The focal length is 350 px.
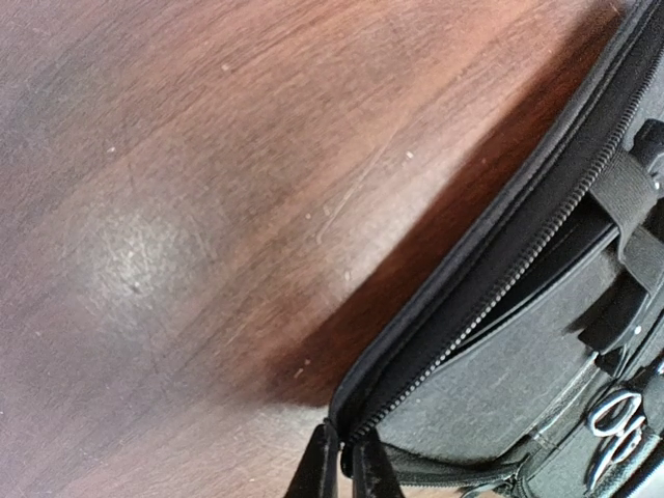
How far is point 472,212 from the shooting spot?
0.094 meters

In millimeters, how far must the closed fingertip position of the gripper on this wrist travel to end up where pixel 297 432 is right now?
20

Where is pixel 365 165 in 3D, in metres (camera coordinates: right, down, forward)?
(0.006, -0.024, 0.086)

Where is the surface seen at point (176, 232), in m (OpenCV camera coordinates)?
(-0.042, -0.007, 0.083)

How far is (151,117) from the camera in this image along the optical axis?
0.243 feet

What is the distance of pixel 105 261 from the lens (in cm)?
8.1

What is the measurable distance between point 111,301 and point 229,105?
0.063m

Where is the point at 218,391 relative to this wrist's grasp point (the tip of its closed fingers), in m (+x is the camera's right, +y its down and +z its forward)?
(-0.038, -0.013, 0.004)

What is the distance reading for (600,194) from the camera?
3.27 inches

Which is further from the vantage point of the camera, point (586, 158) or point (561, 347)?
point (561, 347)

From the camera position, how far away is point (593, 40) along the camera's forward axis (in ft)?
0.279

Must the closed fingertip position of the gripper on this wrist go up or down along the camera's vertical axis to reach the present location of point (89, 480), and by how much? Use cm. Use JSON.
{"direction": "down", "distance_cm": 4.0}

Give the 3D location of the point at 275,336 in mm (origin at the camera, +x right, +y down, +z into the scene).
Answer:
(-18, 21, 95)

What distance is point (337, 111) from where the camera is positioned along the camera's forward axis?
0.267ft

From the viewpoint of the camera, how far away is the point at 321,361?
99 mm

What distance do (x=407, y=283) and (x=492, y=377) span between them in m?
0.045

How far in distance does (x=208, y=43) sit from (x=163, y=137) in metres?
0.026

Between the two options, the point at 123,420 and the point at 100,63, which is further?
the point at 123,420

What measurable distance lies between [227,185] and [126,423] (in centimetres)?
8.9

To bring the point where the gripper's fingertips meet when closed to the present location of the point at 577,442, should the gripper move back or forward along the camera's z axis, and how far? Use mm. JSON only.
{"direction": "forward", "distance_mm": 38}

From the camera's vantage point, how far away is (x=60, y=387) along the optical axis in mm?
88

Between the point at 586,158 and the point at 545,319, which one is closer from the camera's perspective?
the point at 586,158

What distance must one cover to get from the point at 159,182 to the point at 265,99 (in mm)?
34

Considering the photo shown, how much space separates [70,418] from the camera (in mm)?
92

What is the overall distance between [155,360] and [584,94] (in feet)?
0.496
